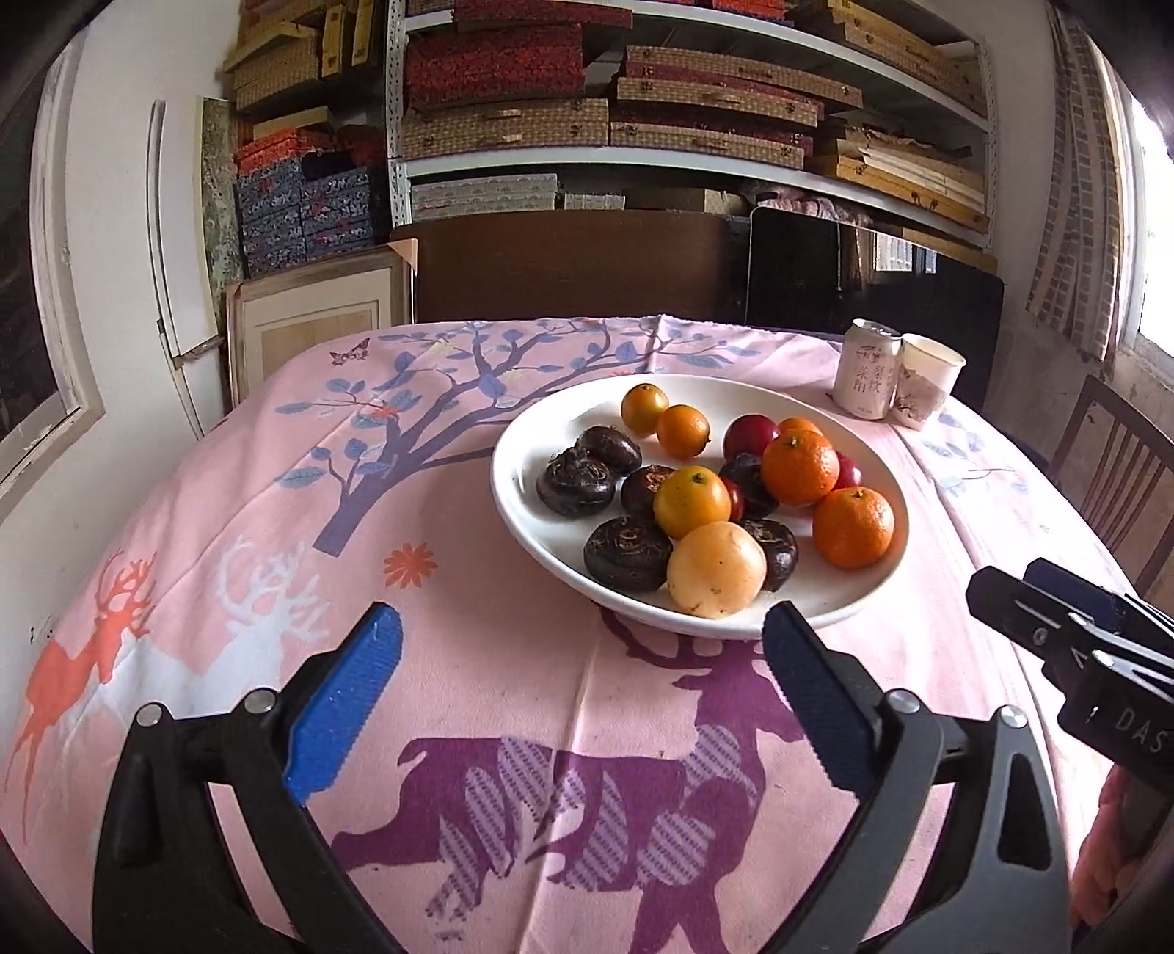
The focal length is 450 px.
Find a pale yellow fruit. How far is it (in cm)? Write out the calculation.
Pixel: (719, 564)
Endpoints: (676, 604), (753, 539)
Apparent size = sqrt((753 - 676)**2 + (604 - 539)**2) = 101 px
True size ~ 4.2 cm
Depth = focal length * true size / apparent size = 450 * 4.2 / 101 = 18.7 cm
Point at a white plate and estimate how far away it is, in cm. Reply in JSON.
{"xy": [825, 594], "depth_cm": 19.9}
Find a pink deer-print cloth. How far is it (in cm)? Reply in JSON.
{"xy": [560, 773], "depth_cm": 14.5}
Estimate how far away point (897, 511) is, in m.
0.218
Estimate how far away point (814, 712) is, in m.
0.078
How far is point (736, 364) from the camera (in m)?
0.467
